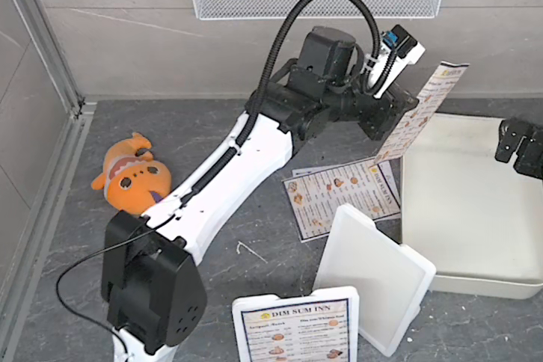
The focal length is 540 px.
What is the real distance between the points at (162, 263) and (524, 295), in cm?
67.8
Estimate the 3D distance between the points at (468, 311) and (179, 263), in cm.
60.0
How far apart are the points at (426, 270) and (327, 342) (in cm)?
17.3
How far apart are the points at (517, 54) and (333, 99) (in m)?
0.67
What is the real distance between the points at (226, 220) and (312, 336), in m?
0.27
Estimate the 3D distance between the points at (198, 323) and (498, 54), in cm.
88.9
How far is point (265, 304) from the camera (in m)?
0.71
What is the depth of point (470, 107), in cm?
121.4
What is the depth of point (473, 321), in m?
0.91
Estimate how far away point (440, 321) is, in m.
0.91
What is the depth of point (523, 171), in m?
0.73
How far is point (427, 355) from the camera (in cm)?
87.4
